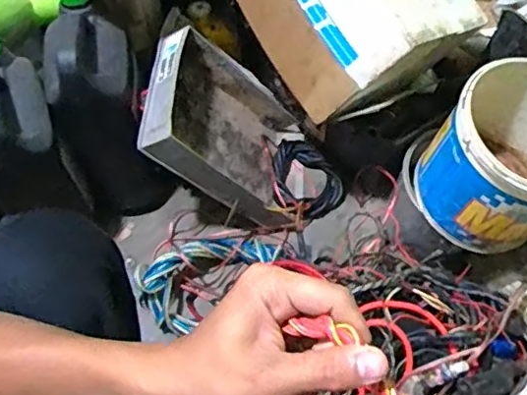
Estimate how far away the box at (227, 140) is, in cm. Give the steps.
Edges: (141, 118), (298, 224)
Real size ≈ 29.9 cm
Size in the image = √((298 - 141)² + (224 - 118)²) = 189 px
Focal length ≈ 570 px
Distance = focal length × real size / size in the image = 570 × 29.9 / 189 = 90.2 cm
